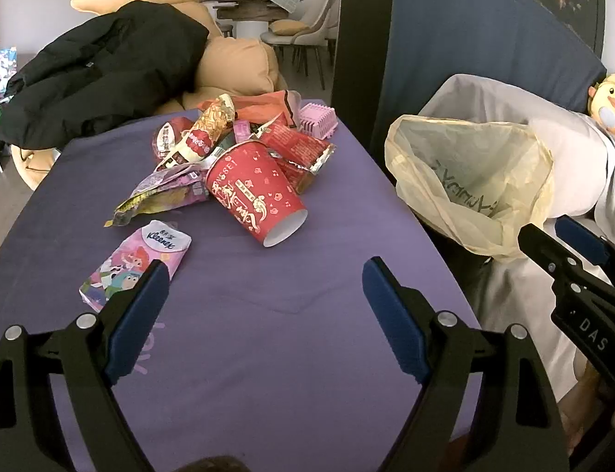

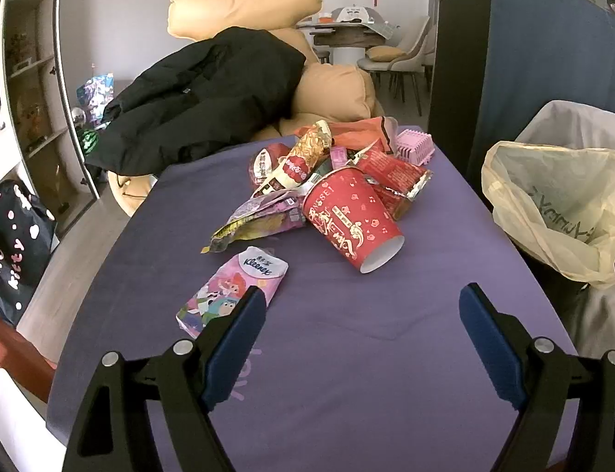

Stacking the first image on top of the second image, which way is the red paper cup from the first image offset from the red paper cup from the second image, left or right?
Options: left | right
left
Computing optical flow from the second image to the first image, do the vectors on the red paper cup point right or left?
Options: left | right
left
